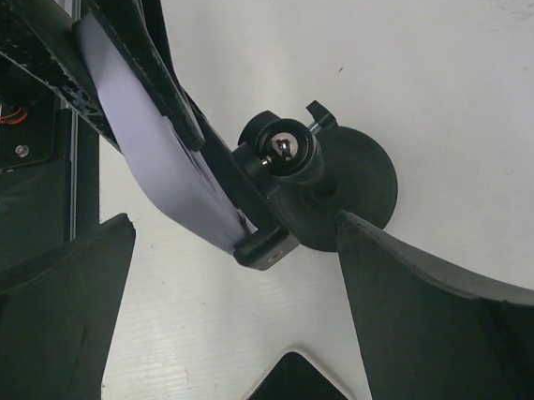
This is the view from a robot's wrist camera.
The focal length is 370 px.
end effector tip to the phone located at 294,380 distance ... 204 mm.
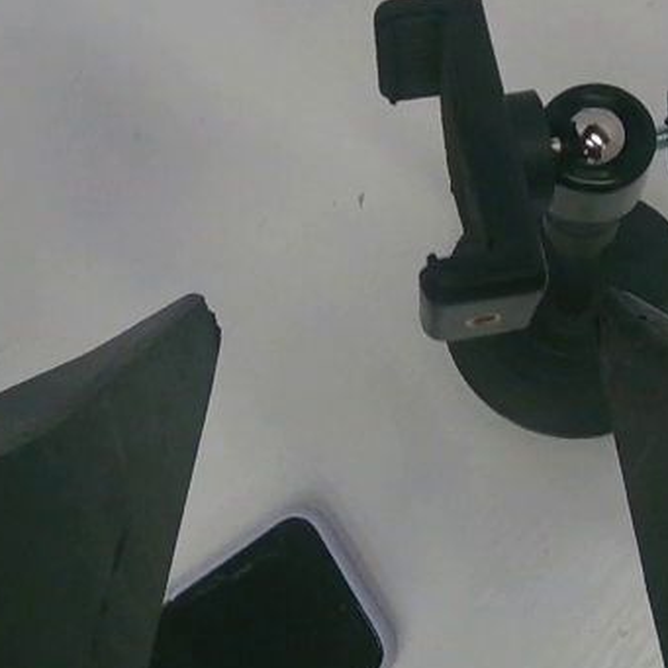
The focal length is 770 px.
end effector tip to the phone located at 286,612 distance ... 214 mm.
